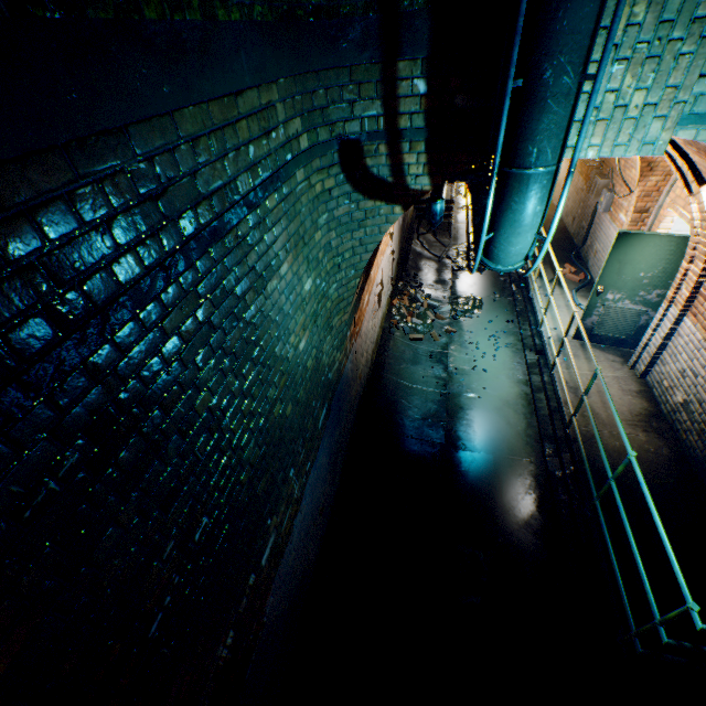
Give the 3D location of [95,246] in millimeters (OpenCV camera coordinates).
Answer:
(-860, -355, 1179)

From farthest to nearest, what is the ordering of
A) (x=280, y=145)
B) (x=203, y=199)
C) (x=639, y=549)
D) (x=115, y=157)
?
(x=639, y=549)
(x=280, y=145)
(x=203, y=199)
(x=115, y=157)

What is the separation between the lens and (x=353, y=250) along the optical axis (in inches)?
146

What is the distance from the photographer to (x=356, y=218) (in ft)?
11.5

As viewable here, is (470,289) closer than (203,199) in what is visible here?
No

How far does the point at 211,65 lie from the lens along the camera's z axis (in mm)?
1624

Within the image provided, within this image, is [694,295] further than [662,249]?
No

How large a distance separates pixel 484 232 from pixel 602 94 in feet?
3.88

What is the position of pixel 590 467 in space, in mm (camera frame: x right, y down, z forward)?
(3236, 1554, 4805)

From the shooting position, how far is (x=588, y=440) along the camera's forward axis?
16.7 feet

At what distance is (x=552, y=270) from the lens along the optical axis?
8570 mm

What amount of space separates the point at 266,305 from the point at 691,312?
583 cm

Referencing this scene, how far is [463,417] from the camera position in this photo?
679 centimetres

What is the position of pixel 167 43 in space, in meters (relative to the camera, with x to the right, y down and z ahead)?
(-0.72, -1.20, 1.37)

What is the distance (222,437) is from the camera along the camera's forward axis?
200cm

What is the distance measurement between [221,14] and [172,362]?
168 cm

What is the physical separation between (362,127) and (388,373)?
488 centimetres

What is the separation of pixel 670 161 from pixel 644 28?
3.05 meters

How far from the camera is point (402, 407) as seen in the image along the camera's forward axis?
6.78m

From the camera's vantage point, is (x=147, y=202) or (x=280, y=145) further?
(x=280, y=145)

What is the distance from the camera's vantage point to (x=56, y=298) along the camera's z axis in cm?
107

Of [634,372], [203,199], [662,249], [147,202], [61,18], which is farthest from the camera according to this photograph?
[634,372]

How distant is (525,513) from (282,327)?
492cm
